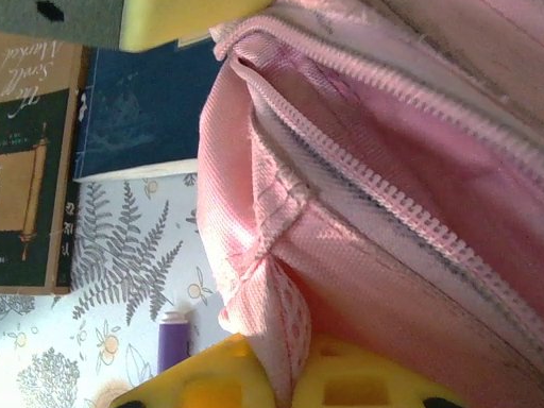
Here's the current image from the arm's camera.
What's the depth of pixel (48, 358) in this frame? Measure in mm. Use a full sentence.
The depth of pixel (48, 358) is 273 mm.
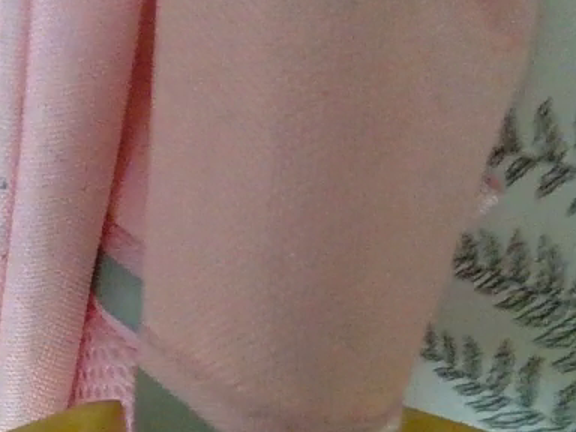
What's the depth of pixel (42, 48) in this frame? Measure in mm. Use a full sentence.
The depth of pixel (42, 48) is 103 mm.
